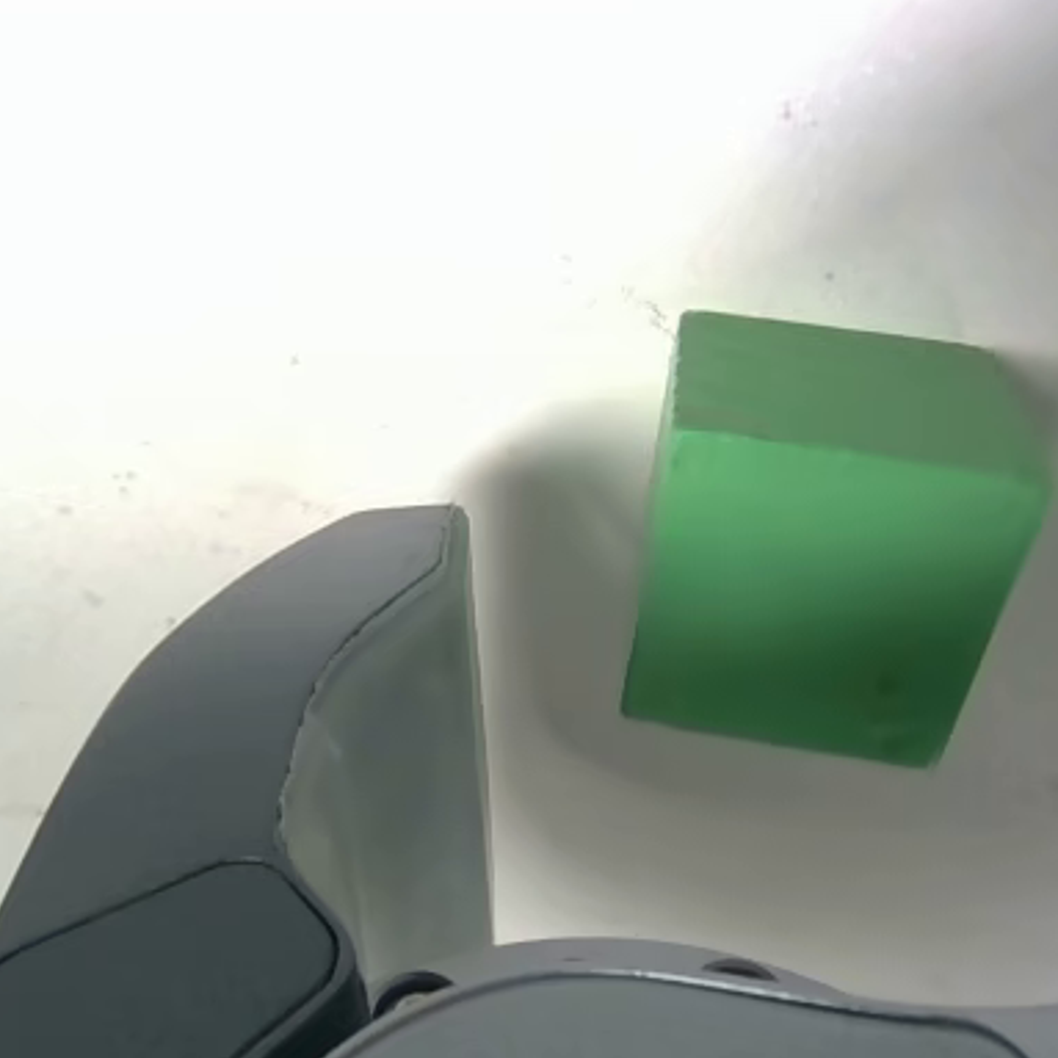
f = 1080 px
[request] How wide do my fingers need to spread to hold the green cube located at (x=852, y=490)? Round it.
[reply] 4 cm.
